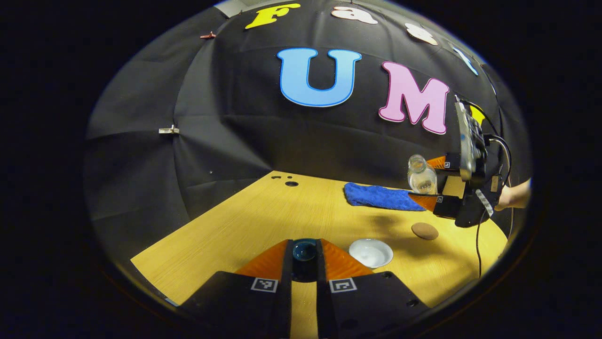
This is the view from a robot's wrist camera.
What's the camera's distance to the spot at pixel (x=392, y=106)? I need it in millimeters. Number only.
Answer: 459
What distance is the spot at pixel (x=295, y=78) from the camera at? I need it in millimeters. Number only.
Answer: 479
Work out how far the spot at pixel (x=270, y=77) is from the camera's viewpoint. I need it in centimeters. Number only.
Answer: 49.5
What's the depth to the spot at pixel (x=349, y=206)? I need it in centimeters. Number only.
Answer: 45.7
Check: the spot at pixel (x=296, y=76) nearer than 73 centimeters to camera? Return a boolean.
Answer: True
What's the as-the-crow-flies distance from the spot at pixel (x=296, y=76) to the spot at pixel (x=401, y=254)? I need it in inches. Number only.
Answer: 28.3
